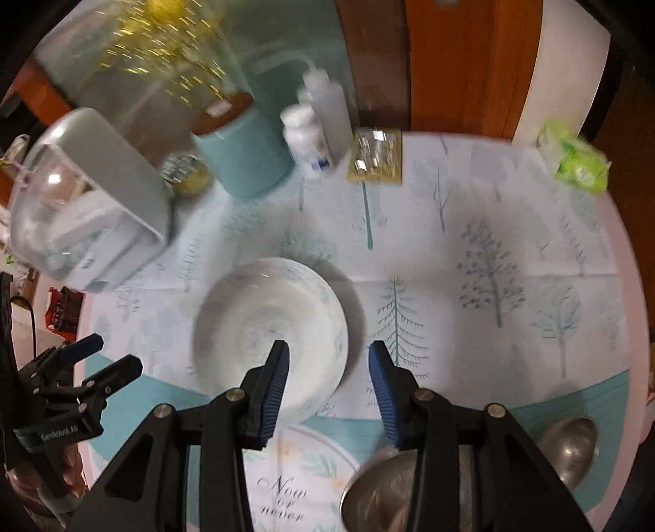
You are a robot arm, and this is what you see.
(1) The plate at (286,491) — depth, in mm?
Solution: 201
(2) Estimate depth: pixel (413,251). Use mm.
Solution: 266
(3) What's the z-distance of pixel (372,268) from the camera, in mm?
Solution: 269
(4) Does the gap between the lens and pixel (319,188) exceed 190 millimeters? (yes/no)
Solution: yes
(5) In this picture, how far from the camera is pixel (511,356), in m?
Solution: 0.203
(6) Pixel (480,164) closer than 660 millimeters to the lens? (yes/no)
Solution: yes
